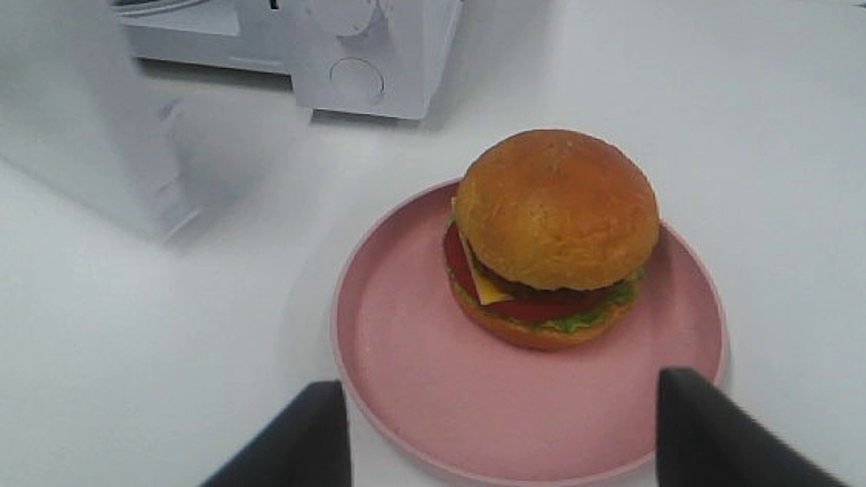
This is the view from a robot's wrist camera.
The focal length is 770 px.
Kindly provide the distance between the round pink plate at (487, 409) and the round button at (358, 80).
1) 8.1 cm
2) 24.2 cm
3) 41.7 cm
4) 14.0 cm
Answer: 2)
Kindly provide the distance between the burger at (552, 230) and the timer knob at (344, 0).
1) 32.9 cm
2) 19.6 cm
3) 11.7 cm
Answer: 2)
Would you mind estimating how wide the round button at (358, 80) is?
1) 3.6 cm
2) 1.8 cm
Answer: 1)
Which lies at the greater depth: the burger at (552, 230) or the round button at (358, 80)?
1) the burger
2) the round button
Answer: 2)
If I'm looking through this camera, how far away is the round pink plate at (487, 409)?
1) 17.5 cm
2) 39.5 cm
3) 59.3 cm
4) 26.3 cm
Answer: 2)
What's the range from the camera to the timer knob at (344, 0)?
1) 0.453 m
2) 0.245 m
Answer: 1)
